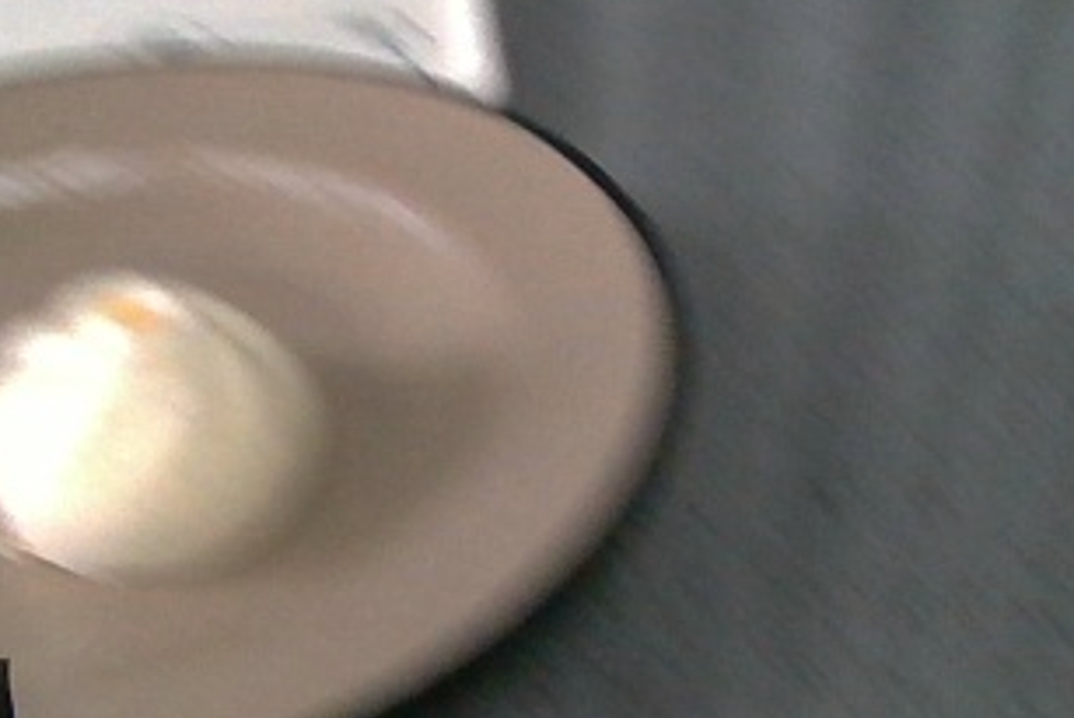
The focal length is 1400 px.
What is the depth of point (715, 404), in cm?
30.1
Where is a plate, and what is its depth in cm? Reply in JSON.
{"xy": [439, 302], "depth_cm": 27.4}
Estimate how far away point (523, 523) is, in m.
0.203
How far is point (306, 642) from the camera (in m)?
0.191
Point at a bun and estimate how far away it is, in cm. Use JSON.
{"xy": [141, 432], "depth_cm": 21.6}
